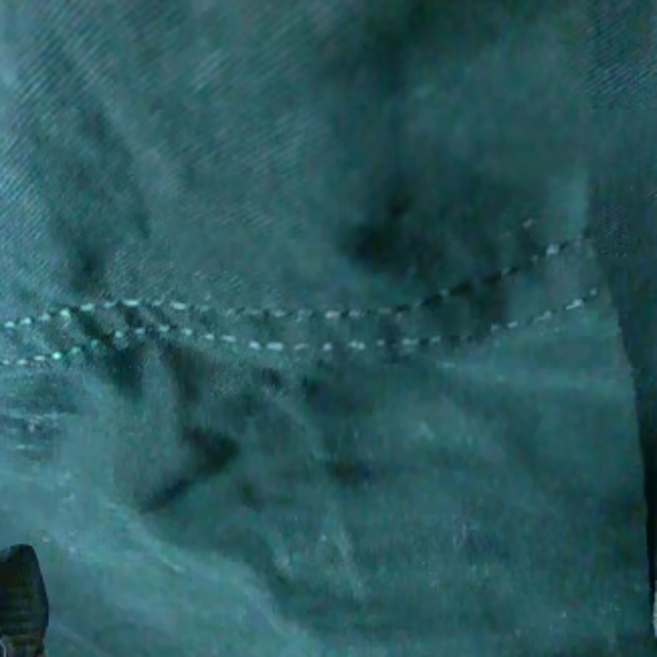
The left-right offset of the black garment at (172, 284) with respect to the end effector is 3.3 cm to the left.
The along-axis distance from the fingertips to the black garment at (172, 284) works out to 3.3 cm.
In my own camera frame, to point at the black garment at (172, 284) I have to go up.
